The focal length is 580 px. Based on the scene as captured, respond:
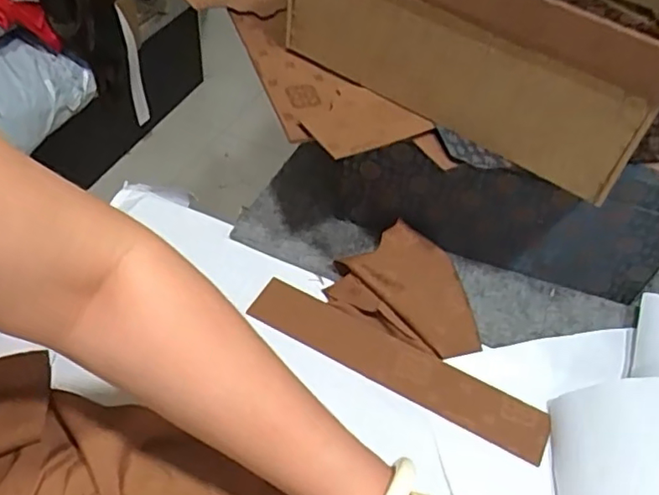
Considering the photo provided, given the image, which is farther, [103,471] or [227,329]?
[103,471]

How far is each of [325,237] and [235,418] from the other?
38.8cm

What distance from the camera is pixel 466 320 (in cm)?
64.0

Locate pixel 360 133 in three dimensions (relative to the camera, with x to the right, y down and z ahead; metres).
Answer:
(0.029, -0.107, 0.553)

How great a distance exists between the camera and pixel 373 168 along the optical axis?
673 mm

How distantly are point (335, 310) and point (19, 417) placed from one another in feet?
1.071

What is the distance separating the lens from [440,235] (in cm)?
71.6

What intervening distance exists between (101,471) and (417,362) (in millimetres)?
322

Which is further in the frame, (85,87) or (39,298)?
(85,87)

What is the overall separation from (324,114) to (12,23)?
3.363 feet

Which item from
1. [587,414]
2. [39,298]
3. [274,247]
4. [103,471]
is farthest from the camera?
[274,247]

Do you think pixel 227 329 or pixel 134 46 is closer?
pixel 227 329

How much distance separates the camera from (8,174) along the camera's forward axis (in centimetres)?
26.8

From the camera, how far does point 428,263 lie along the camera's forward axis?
0.667m

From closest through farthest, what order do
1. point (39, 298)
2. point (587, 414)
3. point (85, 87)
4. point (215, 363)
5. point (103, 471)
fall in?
1. point (39, 298)
2. point (215, 363)
3. point (103, 471)
4. point (587, 414)
5. point (85, 87)

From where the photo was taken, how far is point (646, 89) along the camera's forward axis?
0.450 m

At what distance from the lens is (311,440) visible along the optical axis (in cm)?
34.7

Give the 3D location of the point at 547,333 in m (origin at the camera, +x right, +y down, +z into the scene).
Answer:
(0.236, 0.093, 0.635)

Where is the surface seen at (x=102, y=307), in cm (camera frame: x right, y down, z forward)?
(-12.1, 3.2, 31.2)

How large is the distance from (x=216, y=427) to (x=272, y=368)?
0.151 ft

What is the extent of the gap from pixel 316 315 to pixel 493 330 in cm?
19.4

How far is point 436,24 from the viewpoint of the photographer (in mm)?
520

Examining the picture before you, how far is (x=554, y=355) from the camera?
62.0 centimetres
